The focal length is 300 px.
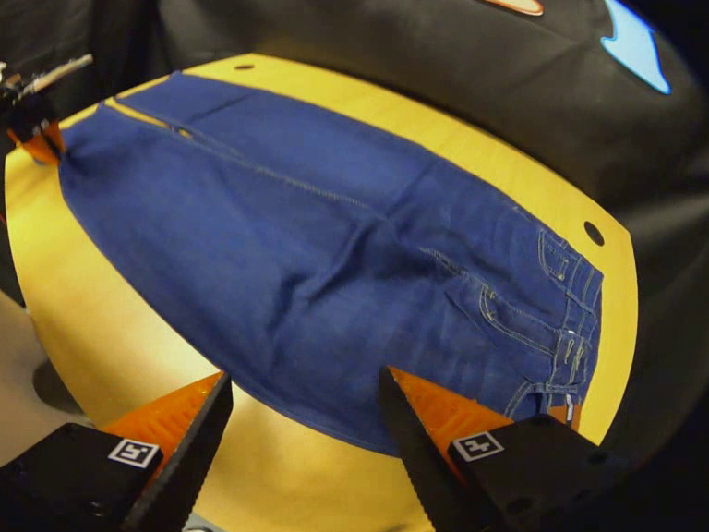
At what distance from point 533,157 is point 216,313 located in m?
0.66

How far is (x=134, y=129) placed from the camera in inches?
12.64

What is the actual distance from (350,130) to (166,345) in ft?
1.30

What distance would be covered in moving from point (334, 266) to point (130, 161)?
0.32m

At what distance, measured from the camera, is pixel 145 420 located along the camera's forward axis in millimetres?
78

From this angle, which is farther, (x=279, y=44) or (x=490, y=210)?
(x=279, y=44)

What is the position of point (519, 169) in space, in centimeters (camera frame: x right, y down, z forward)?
(32.7, -20.0, 48.1)

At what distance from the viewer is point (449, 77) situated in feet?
1.56

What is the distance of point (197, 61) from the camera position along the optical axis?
0.66m

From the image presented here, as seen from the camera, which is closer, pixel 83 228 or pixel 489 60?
pixel 83 228

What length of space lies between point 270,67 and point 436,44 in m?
0.40

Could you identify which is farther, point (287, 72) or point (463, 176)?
point (287, 72)

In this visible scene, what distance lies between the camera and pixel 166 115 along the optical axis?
347 millimetres

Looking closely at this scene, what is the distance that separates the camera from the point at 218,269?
237 millimetres

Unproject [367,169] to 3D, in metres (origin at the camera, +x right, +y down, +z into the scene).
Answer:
(0.019, -0.133, 0.348)

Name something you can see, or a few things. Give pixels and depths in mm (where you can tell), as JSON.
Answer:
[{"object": "jeans", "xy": [305, 252], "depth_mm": 262}, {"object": "waist", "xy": [562, 316]}]

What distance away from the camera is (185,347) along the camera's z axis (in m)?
0.20

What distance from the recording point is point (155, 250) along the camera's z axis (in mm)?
232
